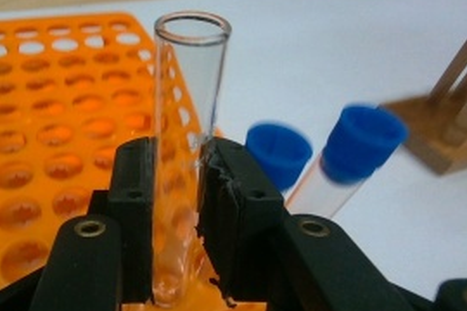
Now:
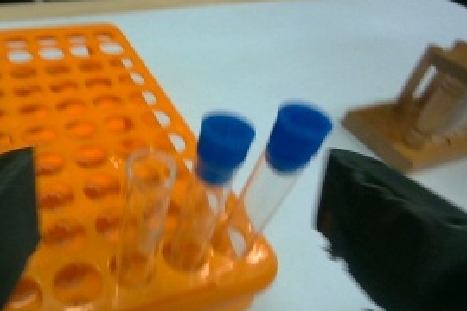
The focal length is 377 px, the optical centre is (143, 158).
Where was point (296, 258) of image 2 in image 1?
hidden
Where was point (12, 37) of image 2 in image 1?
[24, 26]
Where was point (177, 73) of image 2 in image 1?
hidden
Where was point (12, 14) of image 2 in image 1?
[21, 3]
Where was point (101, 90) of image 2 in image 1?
[118, 84]
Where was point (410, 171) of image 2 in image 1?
[449, 174]
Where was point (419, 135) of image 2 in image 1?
[459, 132]
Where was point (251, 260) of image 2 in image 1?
hidden
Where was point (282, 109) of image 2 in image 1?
[344, 111]
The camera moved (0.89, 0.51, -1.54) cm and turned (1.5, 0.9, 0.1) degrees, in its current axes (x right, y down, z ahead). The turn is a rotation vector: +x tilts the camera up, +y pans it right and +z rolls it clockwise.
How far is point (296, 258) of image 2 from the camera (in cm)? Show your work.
Same point in image 1: hidden, so can't triangulate
Estimated depth ~ 21.8 cm
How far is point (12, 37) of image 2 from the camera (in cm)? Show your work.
Same point in image 1: (24, 26)
Lens distortion: small
Corrected for the turn = (24, 26) rotated by (-1.5, -0.9, -0.1) degrees = (18, 37)
Parallax in x = 18 - 12 = 6 px, too small to triangulate
Estimated depth ~ 28.5 cm
